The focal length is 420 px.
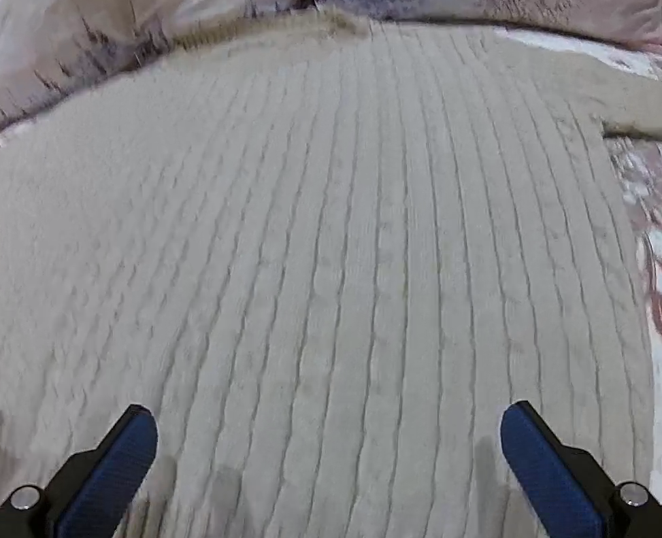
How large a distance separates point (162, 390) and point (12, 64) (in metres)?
0.499

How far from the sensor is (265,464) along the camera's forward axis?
13.5 centimetres

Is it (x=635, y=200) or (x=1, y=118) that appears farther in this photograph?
(x=1, y=118)

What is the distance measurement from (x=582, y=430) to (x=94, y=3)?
1.765 ft

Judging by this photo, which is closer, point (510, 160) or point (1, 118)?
point (510, 160)

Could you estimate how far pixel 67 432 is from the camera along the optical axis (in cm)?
16.2

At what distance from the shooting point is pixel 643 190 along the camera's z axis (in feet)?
0.644

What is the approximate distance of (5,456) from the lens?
15.3cm

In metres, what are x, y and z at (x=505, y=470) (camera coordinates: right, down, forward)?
(0.059, 0.066, 0.120)

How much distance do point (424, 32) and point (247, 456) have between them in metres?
0.376

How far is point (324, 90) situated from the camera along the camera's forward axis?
305 mm

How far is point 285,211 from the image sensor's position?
0.742 ft

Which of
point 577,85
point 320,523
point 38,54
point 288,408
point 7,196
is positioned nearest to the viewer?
point 320,523

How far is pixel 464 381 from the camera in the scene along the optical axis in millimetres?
145

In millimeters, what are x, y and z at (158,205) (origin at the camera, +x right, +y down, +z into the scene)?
(-109, -41, 250)

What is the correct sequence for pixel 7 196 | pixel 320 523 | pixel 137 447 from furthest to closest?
pixel 7 196, pixel 320 523, pixel 137 447

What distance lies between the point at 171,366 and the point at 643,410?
20.0 centimetres

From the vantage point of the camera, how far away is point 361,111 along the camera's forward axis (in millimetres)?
277

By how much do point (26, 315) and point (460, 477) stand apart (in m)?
0.257

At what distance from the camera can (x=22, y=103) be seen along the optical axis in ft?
1.401

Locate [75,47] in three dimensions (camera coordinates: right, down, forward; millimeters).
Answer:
(-296, -264, 375)

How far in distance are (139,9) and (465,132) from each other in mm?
379

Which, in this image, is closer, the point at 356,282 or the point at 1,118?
the point at 356,282
